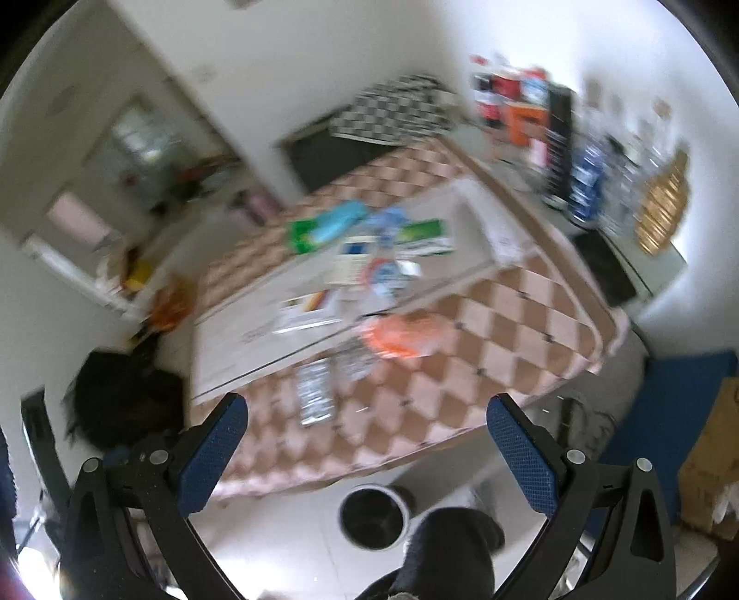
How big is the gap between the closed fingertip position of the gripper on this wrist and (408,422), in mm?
275

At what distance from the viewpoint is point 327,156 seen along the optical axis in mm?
1175

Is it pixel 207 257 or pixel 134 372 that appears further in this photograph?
pixel 207 257

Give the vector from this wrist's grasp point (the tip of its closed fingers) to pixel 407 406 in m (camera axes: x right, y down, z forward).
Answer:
(0.055, 0.099, 0.253)

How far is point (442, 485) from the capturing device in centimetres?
88.5

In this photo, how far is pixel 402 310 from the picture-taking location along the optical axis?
0.456 meters

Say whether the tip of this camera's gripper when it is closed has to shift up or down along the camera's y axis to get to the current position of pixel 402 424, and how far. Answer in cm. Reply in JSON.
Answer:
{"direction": "down", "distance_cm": 12.3}

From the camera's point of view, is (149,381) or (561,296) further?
(149,381)

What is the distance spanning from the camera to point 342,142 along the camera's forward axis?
111.3cm

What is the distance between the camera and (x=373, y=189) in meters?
0.630

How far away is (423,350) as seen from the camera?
412 millimetres

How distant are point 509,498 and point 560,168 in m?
1.022

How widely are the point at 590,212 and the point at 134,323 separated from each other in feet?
10.417

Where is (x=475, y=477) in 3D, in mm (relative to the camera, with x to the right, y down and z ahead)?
(395, 611, 852)

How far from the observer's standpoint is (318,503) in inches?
39.89

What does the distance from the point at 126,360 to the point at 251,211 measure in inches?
40.52

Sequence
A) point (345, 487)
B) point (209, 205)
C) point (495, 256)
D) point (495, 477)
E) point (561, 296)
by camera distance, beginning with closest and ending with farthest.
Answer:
point (561, 296) → point (495, 256) → point (495, 477) → point (345, 487) → point (209, 205)

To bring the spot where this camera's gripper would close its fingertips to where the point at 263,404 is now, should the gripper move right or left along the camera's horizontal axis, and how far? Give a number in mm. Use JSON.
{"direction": "left", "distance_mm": 192}

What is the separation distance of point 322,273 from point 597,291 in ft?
1.656

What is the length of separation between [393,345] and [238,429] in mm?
330

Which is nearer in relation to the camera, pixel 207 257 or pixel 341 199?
pixel 341 199

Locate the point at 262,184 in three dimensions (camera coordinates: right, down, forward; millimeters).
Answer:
(-610, -734, 1461)

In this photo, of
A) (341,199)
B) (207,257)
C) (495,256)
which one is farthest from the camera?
(207,257)

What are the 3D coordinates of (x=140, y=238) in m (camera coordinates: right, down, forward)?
(-3.211, -1.017, 2.965)

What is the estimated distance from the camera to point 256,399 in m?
0.485

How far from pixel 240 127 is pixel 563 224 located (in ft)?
4.412

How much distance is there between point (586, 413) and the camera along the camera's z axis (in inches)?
18.43
